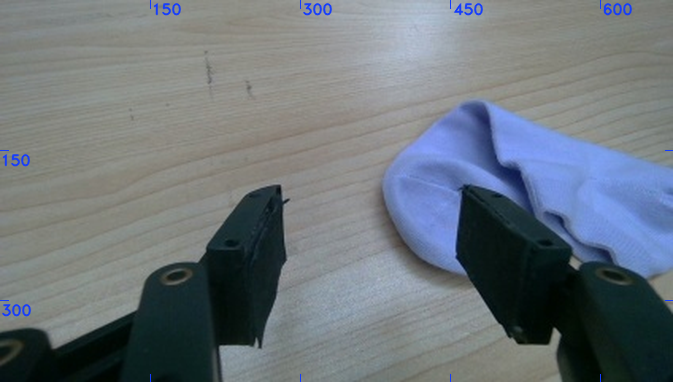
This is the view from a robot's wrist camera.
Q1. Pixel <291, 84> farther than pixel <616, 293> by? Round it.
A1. 14 cm

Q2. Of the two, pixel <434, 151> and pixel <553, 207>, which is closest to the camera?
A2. pixel <553, 207>

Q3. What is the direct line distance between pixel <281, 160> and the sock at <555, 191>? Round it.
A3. 13 cm

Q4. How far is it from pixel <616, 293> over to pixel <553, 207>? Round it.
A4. 10 cm

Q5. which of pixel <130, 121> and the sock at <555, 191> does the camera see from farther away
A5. pixel <130, 121>

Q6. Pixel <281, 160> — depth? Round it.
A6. 17 cm

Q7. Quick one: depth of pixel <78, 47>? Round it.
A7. 21 cm

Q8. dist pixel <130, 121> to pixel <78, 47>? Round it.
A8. 8 cm

